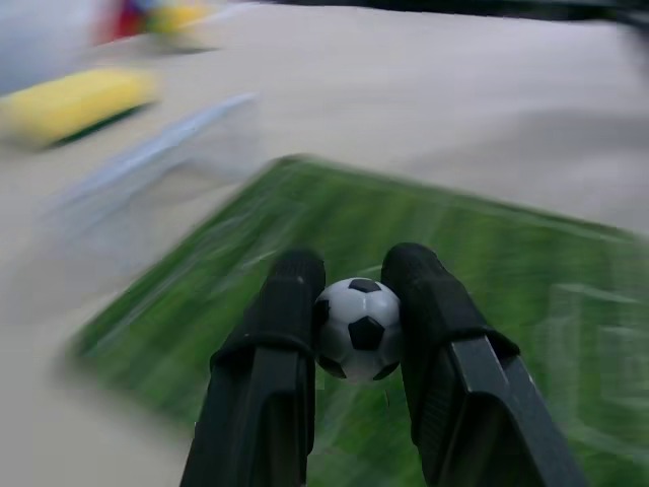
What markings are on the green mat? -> White lines and light and dark green stripes
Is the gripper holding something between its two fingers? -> Yes, it is.
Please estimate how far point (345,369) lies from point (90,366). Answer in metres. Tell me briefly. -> Looks like 0.14 m.
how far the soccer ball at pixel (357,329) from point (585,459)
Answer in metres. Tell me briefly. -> Roughly 0.11 m in a straight line.
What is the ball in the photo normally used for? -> It is used for playing soccer, by kicking it toward a goal.
